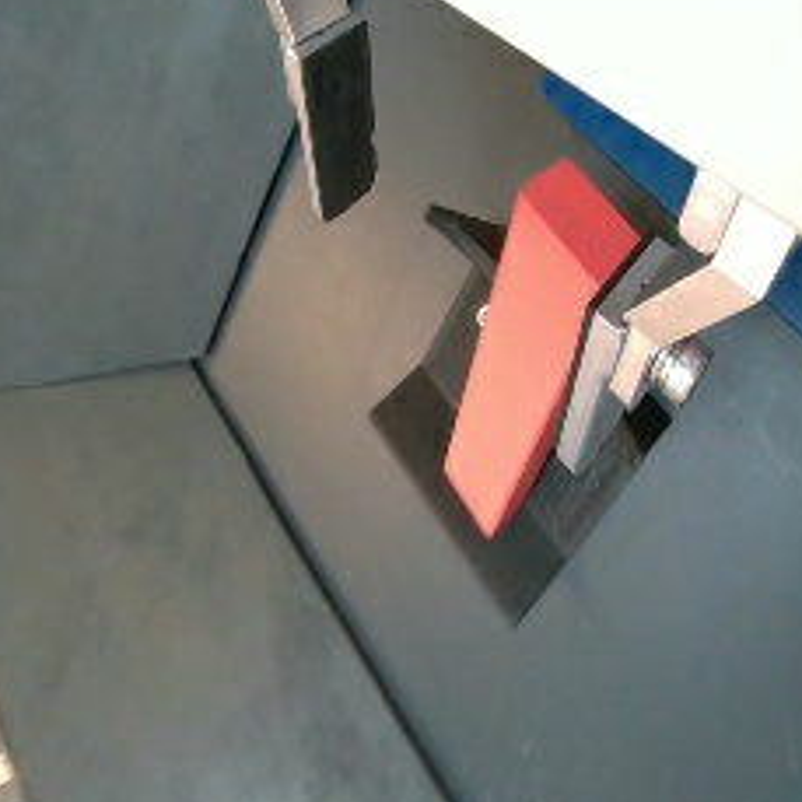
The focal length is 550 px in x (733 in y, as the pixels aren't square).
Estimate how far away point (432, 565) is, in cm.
34.6
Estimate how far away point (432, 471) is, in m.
0.306
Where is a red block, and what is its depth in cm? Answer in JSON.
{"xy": [565, 243], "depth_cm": 17.2}
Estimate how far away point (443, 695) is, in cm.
35.1
